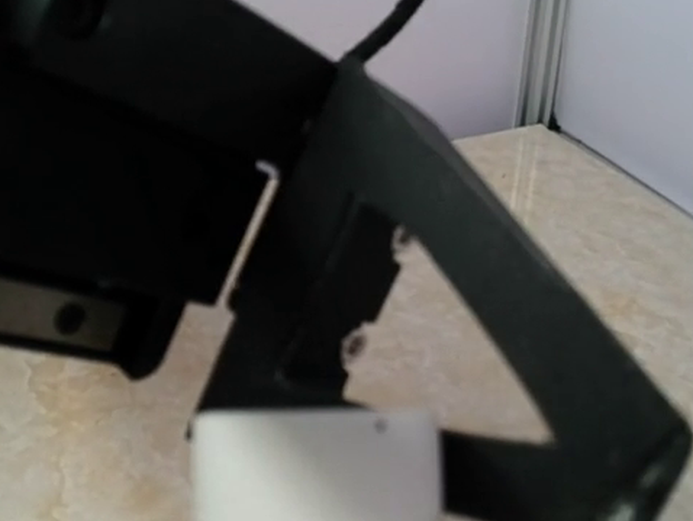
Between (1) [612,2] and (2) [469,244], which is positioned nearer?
(2) [469,244]

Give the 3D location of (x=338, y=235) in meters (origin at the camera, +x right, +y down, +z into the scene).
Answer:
(-0.001, -0.004, 0.112)

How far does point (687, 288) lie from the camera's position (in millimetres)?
573

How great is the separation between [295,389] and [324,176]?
0.034 meters

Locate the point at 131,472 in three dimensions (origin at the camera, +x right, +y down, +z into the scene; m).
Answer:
(-0.126, 0.124, 0.412)

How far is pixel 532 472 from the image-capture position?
0.083 metres

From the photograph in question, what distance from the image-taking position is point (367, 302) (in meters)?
0.120

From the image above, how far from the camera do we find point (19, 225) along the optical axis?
9.7 cm

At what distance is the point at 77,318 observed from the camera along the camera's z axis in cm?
11.8

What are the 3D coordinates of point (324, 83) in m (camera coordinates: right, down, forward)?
(-0.004, -0.028, 0.118)

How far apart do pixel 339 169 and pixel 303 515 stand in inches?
2.39

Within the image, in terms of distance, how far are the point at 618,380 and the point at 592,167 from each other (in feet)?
2.344

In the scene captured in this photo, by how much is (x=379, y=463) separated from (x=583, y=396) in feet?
0.086

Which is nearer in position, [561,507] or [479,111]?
[561,507]

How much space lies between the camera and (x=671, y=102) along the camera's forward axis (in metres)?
0.706

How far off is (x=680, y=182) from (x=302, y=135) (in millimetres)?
698

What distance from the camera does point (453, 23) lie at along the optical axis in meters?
0.784

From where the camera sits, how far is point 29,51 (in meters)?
0.082

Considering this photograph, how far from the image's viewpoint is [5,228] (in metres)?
0.095

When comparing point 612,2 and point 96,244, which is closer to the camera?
point 96,244

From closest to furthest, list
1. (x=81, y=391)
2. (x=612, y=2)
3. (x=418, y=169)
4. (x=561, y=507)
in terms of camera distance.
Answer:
(x=561, y=507) → (x=418, y=169) → (x=81, y=391) → (x=612, y=2)

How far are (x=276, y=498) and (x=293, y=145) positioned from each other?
65mm

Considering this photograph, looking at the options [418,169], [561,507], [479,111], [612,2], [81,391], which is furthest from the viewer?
[479,111]
